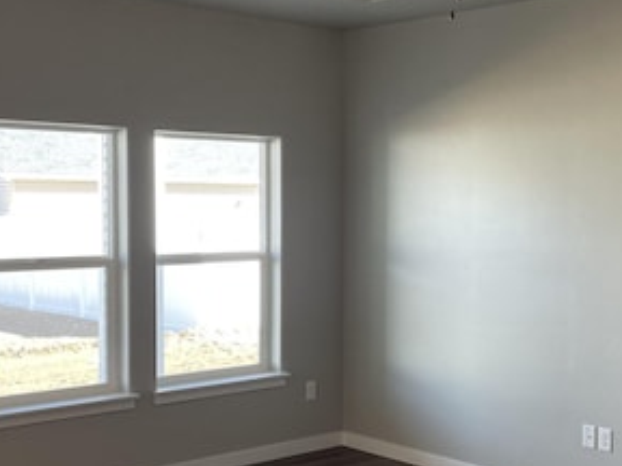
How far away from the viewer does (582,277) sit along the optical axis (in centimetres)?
483

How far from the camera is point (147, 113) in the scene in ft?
17.2

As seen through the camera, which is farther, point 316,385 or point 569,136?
point 316,385

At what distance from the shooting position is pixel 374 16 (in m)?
5.57

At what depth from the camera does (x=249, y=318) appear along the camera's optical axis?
5900 mm

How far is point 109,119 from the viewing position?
16.8 ft

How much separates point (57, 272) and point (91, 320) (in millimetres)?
319

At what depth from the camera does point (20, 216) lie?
4.97m

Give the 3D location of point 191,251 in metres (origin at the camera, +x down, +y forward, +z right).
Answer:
(0.10, 5.62, -0.67)

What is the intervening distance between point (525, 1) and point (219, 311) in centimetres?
241

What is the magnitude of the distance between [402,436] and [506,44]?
233cm

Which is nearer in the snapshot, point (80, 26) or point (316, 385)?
point (80, 26)

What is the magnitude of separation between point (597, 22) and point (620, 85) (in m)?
0.33

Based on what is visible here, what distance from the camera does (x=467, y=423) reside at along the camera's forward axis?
17.8ft

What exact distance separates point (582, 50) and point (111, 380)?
115 inches

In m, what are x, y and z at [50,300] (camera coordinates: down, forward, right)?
(0.34, 5.09, -1.31)

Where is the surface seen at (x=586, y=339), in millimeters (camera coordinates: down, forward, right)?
(523, 4812, 1347)

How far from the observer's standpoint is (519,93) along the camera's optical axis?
16.7 ft

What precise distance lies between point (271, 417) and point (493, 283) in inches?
61.6

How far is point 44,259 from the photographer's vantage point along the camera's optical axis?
198 inches
